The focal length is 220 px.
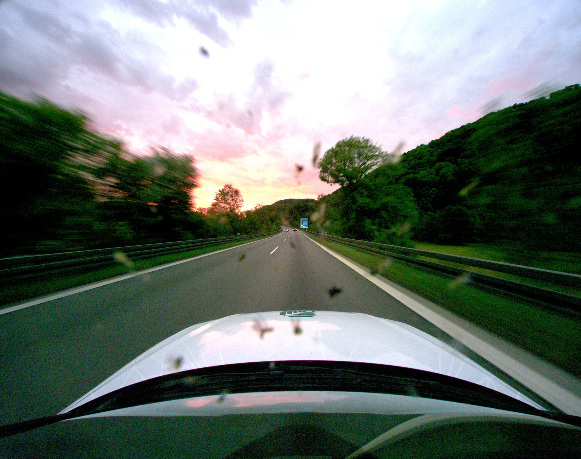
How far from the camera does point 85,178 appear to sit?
13.8m

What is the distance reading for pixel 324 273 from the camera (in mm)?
7361

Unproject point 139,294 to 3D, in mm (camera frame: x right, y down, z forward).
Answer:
(-3754, 1577, 5264)

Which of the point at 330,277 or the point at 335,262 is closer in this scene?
the point at 330,277

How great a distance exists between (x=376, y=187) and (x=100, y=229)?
3093 cm

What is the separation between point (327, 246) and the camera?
19.5 m

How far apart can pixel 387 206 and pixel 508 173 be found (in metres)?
25.5

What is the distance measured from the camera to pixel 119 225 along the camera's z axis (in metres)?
16.2

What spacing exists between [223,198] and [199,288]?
43.8m

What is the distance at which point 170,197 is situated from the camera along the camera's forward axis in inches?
661

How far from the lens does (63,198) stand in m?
10.3

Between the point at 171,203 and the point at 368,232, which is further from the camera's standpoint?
the point at 368,232

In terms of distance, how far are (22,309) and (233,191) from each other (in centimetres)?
4465

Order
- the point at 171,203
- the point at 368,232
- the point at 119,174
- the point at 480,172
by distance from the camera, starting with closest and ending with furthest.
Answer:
the point at 480,172 → the point at 119,174 → the point at 171,203 → the point at 368,232

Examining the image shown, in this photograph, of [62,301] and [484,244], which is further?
[484,244]

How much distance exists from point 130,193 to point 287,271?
44.8 feet

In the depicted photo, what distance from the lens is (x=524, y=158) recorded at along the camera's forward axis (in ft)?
31.0

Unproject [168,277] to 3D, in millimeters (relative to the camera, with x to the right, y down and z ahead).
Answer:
(-4120, 1589, 7132)

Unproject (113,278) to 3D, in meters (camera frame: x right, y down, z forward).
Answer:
(-5.90, 1.60, 7.07)

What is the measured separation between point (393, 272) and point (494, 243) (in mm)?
7621

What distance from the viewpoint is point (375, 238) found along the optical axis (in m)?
25.4

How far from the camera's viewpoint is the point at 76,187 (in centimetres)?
1343

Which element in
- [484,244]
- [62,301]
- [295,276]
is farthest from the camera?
[484,244]
